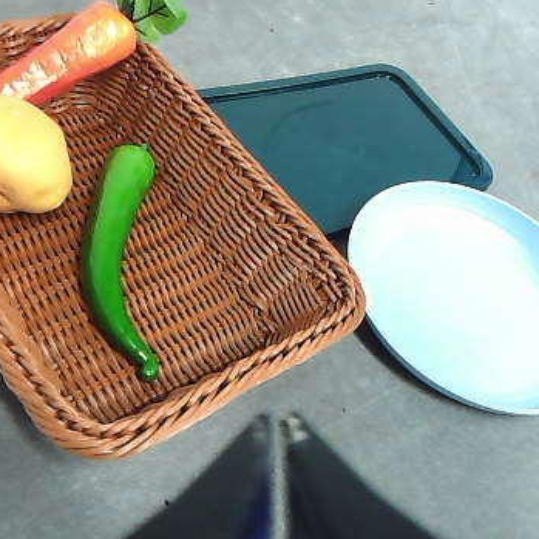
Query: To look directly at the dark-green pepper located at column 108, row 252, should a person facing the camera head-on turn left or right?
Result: Right.
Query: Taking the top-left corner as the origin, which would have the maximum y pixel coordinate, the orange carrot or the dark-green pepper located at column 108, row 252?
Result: The dark-green pepper.
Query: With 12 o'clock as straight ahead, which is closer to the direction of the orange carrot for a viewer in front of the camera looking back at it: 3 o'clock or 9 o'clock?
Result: 3 o'clock.
